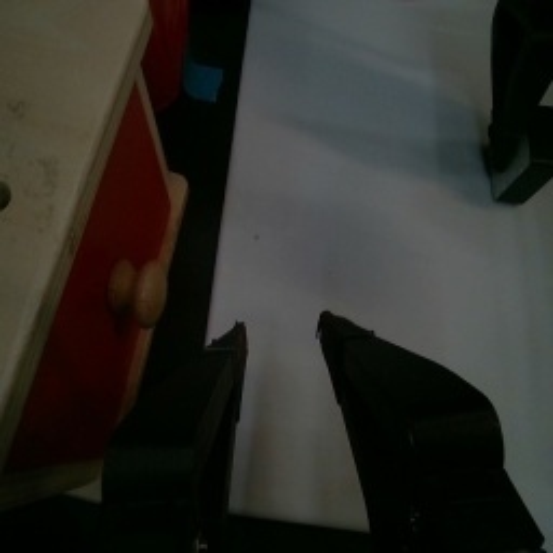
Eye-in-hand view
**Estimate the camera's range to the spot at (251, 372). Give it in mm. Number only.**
184

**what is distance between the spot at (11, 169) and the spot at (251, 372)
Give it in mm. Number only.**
125

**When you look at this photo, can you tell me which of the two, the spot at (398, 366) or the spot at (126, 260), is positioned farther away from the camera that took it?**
spot at (126, 260)

